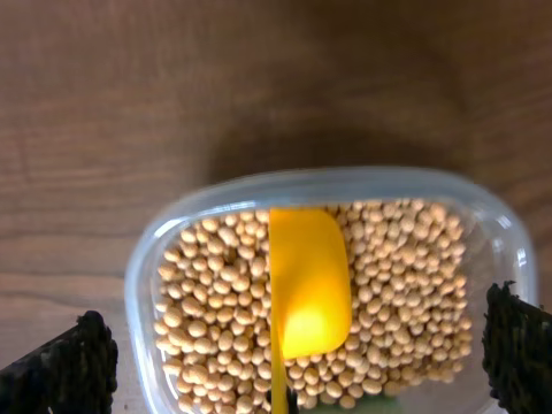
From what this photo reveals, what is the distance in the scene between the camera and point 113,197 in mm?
217

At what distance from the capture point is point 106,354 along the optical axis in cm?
9.4

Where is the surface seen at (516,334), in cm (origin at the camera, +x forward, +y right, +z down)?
(8.1, 5.3, 2.8)

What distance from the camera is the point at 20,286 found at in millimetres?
230

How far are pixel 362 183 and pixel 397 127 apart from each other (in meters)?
0.078

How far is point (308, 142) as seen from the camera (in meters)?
0.205

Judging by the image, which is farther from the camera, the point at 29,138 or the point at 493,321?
the point at 29,138

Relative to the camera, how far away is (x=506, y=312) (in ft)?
0.283

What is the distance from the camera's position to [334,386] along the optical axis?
6.66 inches

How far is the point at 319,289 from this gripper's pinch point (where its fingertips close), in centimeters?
5.0

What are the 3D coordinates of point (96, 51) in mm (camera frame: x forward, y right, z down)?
(203, -97, -84)

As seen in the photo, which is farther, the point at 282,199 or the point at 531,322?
the point at 282,199

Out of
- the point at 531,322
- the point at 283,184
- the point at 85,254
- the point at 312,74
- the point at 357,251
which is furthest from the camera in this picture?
the point at 85,254

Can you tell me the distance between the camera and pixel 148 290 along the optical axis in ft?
0.494

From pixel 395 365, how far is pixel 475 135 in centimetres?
12.8

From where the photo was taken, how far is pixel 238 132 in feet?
0.676

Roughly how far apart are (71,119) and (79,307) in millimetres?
113

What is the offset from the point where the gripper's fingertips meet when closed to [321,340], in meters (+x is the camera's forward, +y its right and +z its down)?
(0.053, 0.016, 0.019)

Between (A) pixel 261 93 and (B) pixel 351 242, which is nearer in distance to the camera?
(B) pixel 351 242

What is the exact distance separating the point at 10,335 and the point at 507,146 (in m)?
0.316

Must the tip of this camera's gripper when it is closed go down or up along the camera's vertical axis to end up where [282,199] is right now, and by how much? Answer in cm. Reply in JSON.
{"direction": "up", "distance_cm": 3.7}

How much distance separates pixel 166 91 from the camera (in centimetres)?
20.5

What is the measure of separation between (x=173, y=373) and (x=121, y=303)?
0.285ft

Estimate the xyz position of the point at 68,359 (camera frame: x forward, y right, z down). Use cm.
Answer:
(7.8, -4.3, 3.2)

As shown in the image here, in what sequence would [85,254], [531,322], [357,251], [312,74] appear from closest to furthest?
[531,322] → [357,251] → [312,74] → [85,254]

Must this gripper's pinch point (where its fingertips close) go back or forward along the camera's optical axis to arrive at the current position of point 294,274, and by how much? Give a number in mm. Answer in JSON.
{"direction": "forward", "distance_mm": 48}
